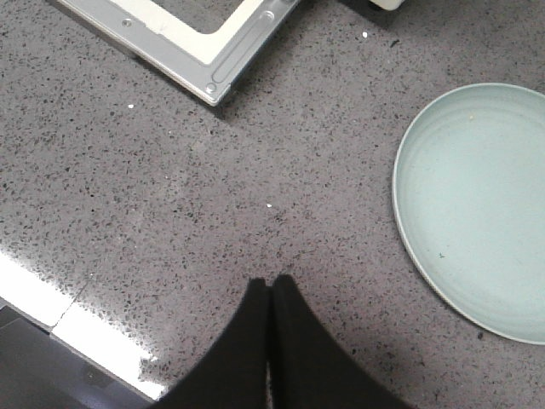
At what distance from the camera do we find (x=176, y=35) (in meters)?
0.305

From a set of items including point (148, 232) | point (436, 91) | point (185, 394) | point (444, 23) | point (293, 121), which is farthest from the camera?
point (444, 23)

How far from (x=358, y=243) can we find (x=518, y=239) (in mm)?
131

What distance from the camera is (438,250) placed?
319 millimetres

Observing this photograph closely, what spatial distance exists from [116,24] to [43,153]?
0.344 feet

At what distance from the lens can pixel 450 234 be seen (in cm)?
32.5

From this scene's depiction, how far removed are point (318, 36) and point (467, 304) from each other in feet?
0.813

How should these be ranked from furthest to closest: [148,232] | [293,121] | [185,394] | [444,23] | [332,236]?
[444,23] > [293,121] > [332,236] > [148,232] > [185,394]

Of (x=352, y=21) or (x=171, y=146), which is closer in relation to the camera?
(x=171, y=146)

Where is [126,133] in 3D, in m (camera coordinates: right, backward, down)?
(-0.110, -0.310, -0.046)

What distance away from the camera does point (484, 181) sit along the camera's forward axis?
1.125 ft

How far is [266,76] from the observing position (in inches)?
13.60

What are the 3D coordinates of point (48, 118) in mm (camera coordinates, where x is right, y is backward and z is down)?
(-164, -303, -55)

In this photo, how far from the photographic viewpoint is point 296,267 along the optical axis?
30.0 centimetres

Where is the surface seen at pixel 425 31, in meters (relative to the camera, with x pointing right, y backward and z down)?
(0.138, -0.388, -0.152)

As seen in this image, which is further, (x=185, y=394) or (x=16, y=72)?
(x=16, y=72)

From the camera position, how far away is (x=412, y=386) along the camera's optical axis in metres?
0.288

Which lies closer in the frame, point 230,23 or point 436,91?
point 230,23

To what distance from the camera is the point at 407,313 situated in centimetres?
30.3

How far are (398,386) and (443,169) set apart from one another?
0.169 metres

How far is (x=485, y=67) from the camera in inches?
15.17

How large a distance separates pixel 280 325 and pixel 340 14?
1.147 ft

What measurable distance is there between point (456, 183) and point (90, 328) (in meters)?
0.289
